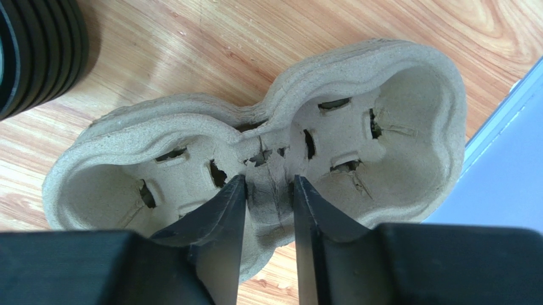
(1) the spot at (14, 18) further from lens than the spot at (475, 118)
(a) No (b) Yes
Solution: (a)
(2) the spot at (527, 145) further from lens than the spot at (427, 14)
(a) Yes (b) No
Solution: (a)
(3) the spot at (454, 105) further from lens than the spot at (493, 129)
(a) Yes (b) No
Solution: (b)
